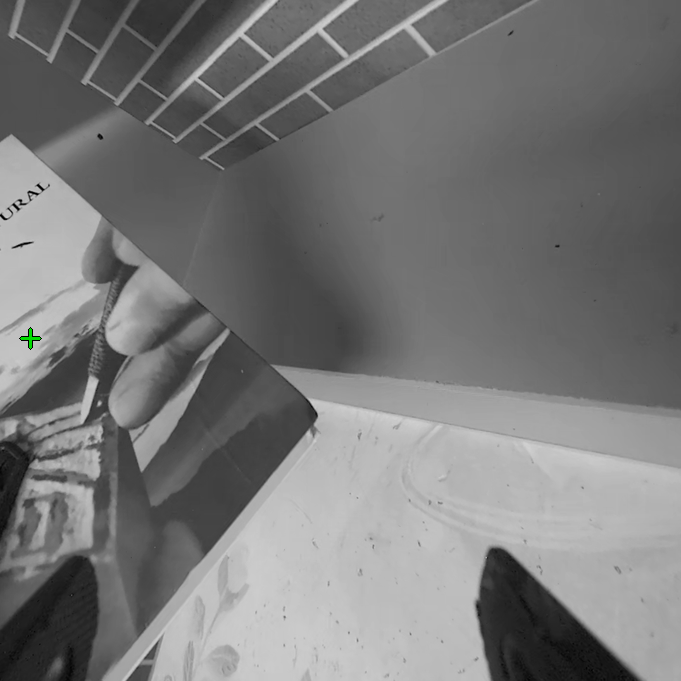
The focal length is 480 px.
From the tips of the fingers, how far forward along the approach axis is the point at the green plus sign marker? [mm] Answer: 135 millimeters
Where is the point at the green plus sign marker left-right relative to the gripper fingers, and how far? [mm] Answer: left by 116 millimeters
